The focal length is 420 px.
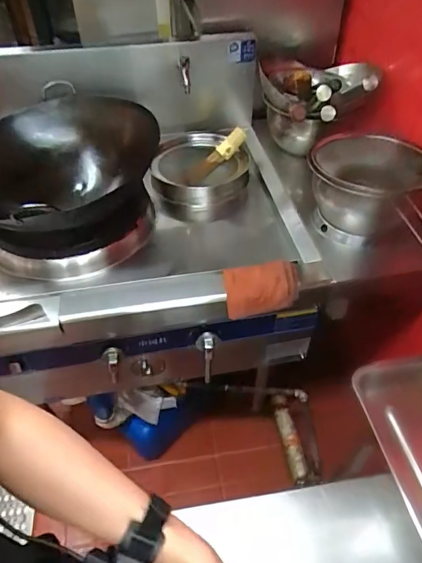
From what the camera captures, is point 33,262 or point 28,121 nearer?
point 33,262

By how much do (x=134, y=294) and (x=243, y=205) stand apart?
581 mm

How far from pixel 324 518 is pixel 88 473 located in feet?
1.37

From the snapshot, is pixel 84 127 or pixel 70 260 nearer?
pixel 70 260

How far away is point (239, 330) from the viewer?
1076 millimetres

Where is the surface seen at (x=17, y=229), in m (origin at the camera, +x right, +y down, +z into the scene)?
(-0.462, -0.125, 1.000)

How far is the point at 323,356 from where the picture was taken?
122.7 centimetres

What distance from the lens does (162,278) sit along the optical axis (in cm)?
99.9

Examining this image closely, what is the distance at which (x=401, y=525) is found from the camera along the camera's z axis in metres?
0.62

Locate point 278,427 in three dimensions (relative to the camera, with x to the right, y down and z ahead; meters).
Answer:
(0.237, 0.514, 1.478)

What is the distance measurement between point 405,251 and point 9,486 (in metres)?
0.91

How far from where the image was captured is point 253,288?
0.92 meters

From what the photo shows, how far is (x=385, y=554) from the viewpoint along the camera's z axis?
0.60 metres

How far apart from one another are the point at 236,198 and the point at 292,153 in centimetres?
23.8

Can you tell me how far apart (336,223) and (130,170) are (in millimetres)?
580

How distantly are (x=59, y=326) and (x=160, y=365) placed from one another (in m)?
0.32

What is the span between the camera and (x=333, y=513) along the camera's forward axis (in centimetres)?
63.2

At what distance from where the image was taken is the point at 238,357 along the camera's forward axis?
3.922 ft

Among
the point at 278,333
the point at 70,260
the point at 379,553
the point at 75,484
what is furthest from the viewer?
the point at 278,333

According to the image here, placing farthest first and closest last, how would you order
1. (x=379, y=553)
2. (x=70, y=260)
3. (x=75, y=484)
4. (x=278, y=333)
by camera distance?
(x=278, y=333) > (x=70, y=260) > (x=379, y=553) > (x=75, y=484)

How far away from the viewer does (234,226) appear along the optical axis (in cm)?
142.1

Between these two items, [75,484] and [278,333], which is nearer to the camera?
[75,484]

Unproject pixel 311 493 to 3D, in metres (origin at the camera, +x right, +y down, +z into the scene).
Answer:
(0.155, 0.327, 0.646)
